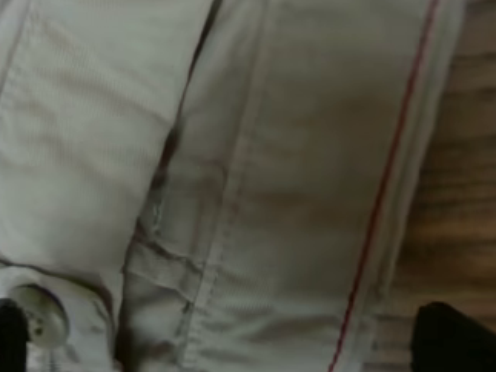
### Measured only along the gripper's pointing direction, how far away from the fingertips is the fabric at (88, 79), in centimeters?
4.7 cm

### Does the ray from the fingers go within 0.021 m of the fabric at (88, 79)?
nope

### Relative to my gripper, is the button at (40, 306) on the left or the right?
left

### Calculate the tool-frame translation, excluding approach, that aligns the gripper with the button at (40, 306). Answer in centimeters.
left 4.7 cm; down 2.2 cm

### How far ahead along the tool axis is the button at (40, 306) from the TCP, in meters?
0.029 m

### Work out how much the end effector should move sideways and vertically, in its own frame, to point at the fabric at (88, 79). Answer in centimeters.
left 3.2 cm; up 3.5 cm

